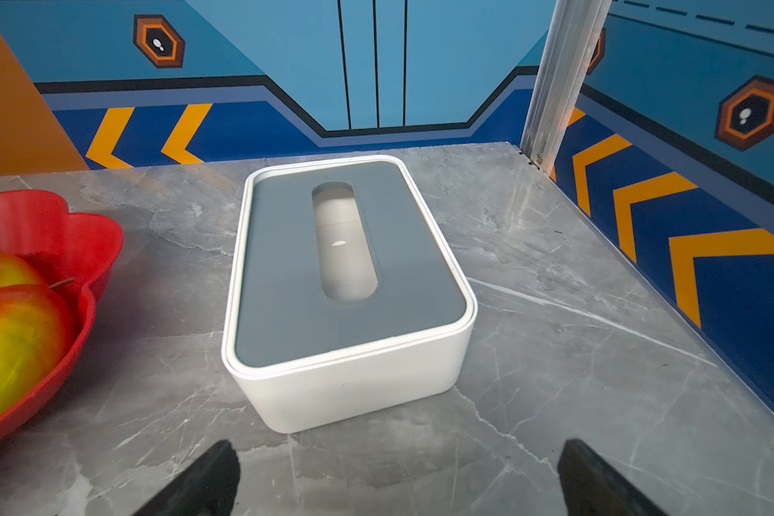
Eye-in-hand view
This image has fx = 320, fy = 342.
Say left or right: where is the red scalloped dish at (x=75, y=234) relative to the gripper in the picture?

left

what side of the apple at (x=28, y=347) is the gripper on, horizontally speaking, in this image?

right

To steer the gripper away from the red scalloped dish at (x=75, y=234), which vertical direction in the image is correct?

down

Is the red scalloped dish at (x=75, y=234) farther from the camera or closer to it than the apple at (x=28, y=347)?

farther

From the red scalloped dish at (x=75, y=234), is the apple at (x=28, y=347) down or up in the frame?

down

